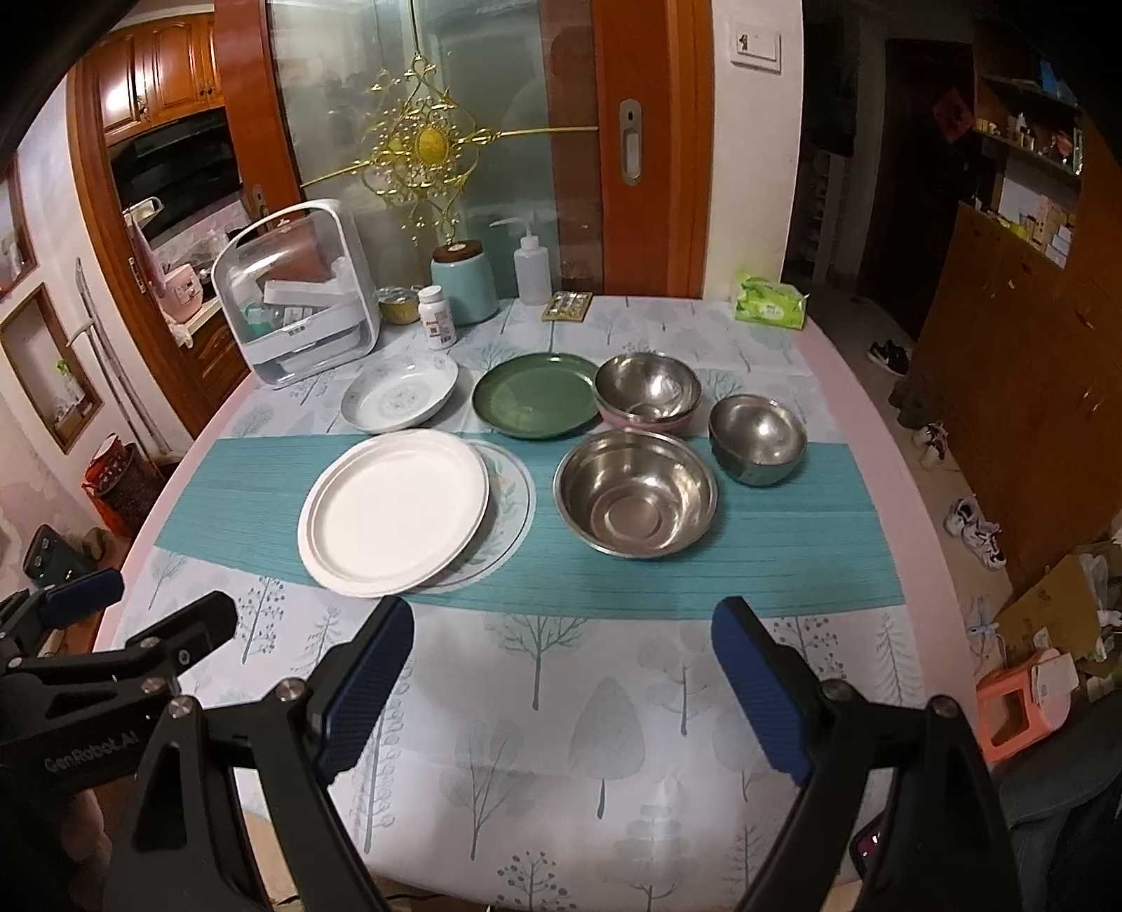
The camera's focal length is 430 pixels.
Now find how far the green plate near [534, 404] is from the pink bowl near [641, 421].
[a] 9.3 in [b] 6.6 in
[b]
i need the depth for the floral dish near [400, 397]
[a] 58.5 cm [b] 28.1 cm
[a]
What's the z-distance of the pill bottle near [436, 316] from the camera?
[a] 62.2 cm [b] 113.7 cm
[a]
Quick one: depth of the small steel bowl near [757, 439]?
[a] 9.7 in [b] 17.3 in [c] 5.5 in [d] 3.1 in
[b]
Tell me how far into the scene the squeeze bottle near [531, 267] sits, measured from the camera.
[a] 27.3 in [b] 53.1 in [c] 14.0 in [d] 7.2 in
[a]
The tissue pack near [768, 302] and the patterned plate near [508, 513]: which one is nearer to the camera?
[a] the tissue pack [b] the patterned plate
[b]
